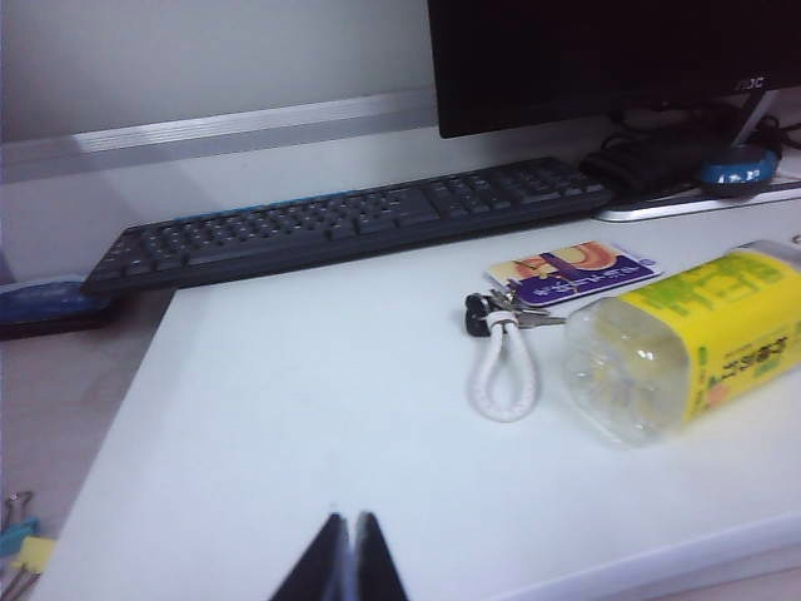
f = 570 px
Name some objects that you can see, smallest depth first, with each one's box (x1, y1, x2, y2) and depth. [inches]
1. plastic bottle: [566, 240, 801, 444], 9.4 in
2. binder clip: [0, 536, 55, 601], 11.3 in
3. binder clip: [0, 491, 39, 557], 12.2 in
4. keys with white strap: [466, 289, 564, 422], 13.4 in
5. purple card: [488, 242, 661, 307], 15.7 in
6. black monitor: [428, 0, 801, 136], 18.2 in
7. dark blue object: [698, 144, 778, 197], 18.4 in
8. black keyboard: [81, 158, 611, 294], 18.6 in
9. dark blue object: [0, 280, 116, 341], 19.6 in
10. blue round object: [0, 282, 110, 324], 19.7 in

